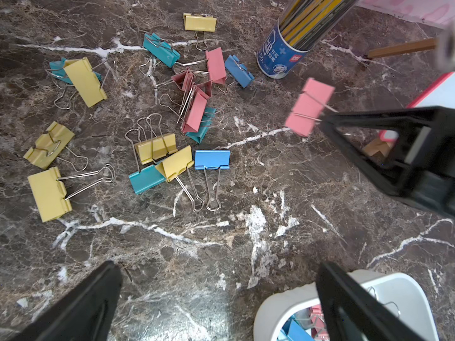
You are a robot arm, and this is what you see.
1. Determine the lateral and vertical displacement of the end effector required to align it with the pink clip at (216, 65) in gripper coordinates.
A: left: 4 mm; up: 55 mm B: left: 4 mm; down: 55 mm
A: left: 4 mm; up: 55 mm
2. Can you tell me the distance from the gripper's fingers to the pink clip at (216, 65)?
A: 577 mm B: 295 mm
B: 295 mm
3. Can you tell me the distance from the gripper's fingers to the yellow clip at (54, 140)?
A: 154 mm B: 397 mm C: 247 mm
C: 247 mm
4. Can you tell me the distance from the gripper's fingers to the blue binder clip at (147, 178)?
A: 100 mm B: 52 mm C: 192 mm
C: 192 mm
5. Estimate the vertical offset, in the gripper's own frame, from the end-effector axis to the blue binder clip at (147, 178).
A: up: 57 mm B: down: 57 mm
B: down: 57 mm
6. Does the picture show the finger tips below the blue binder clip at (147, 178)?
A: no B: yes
B: yes
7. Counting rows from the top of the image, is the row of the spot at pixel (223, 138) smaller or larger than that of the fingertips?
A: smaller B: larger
A: smaller
